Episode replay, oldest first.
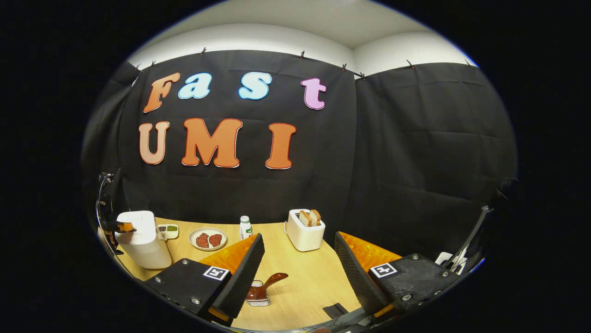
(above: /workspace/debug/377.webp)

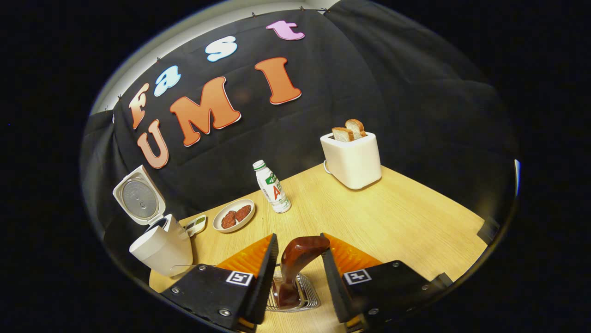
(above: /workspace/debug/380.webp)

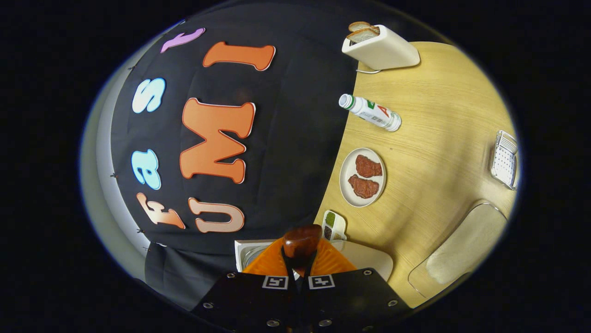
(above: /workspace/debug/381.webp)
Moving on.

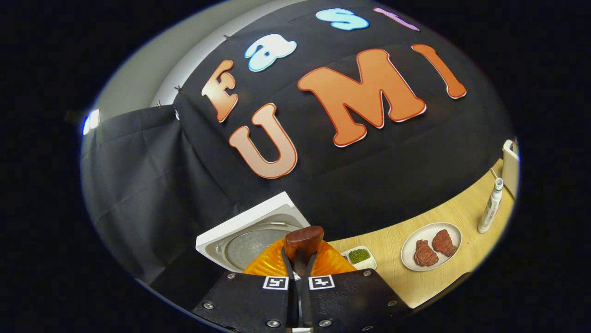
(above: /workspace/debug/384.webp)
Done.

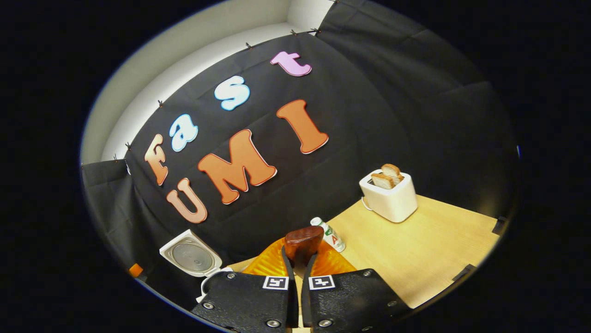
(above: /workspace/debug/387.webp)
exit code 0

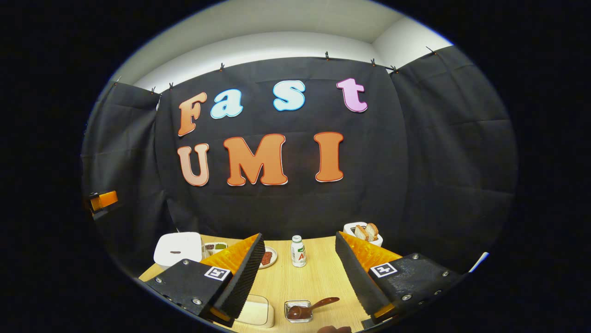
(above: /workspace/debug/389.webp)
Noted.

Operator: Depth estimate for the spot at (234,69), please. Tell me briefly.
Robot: The spot at (234,69) sits 72.1 cm from the camera.
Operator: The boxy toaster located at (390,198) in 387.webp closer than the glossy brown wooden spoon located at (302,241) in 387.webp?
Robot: no
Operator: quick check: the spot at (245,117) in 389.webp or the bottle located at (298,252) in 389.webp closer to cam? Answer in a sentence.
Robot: Between the spot at (245,117) in 389.webp and the bottle located at (298,252) in 389.webp, the lens is nearest to the bottle located at (298,252) in 389.webp.
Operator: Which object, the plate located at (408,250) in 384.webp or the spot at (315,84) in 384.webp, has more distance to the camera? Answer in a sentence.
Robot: Of the plate located at (408,250) in 384.webp and the spot at (315,84) in 384.webp, the more remote from the camera is the spot at (315,84) in 384.webp.
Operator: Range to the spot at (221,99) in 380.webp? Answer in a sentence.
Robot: The estimated depth of the spot at (221,99) in 380.webp from the camera is 55.5 cm.
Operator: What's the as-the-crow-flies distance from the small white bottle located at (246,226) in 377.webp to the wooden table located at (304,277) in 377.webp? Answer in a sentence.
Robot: Between the small white bottle located at (246,226) in 377.webp and the wooden table located at (304,277) in 377.webp, the distance is 30.5 cm.
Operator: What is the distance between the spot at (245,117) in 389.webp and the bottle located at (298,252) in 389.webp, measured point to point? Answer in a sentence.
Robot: As the crow flies, the spot at (245,117) in 389.webp to the bottle located at (298,252) in 389.webp is 79.8 cm.
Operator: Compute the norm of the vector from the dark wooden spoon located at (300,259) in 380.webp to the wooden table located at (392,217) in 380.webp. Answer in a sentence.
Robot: The real-world distance between the dark wooden spoon located at (300,259) in 380.webp and the wooden table located at (392,217) in 380.webp is approximately 24.5 cm.
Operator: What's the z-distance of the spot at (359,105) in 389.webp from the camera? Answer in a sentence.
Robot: The z-distance from the camera to the spot at (359,105) in 389.webp is 76.2 cm.
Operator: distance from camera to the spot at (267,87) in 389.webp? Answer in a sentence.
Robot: The spot at (267,87) in 389.webp lies at roughly 73.7 cm from the camera.
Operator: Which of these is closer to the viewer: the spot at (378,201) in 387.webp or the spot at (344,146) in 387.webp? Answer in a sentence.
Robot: Between the spot at (378,201) in 387.webp and the spot at (344,146) in 387.webp, the one more in the foreground is the spot at (378,201) in 387.webp.
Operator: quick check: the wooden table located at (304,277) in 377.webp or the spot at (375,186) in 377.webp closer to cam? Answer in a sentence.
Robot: Of the wooden table located at (304,277) in 377.webp and the spot at (375,186) in 377.webp, the one in front from the camera's view is the wooden table located at (304,277) in 377.webp.
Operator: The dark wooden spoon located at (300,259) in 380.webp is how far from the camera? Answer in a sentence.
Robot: The dark wooden spoon located at (300,259) in 380.webp lies at roughly 9.6 cm from the camera.
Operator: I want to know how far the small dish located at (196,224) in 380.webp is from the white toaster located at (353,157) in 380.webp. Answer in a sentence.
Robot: As the crow flies, the small dish located at (196,224) in 380.webp to the white toaster located at (353,157) in 380.webp is 71.1 cm.
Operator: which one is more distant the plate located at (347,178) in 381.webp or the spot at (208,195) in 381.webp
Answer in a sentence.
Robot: Seen from the camera, of the plate located at (347,178) in 381.webp and the spot at (208,195) in 381.webp the further one is the spot at (208,195) in 381.webp.
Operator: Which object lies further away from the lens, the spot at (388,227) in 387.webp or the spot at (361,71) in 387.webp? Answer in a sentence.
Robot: Of the spot at (388,227) in 387.webp and the spot at (361,71) in 387.webp, the one sitting further away is the spot at (361,71) in 387.webp.
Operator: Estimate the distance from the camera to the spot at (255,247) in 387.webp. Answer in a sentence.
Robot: Looking through the camera, the spot at (255,247) in 387.webp is about 78.7 cm away.
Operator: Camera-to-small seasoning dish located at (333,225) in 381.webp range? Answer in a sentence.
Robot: From the lens, the small seasoning dish located at (333,225) in 381.webp is about 56.4 cm away.
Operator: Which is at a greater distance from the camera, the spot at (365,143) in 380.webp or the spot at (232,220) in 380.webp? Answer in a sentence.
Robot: Between the spot at (365,143) in 380.webp and the spot at (232,220) in 380.webp, the object deeper in the scene is the spot at (232,220) in 380.webp.
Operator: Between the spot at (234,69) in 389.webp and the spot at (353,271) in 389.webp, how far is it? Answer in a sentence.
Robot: The 3D distance between the spot at (353,271) in 389.webp and the spot at (234,69) in 389.webp comes to 118.4 cm.
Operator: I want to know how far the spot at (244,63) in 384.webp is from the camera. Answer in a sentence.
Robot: The spot at (244,63) in 384.webp is at a depth of 45.6 cm.
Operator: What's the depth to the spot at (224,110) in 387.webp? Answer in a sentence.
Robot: From where the picture was taken, the spot at (224,110) in 387.webp is about 65.4 cm away.
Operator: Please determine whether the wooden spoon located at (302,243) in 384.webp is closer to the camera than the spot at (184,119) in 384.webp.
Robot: yes
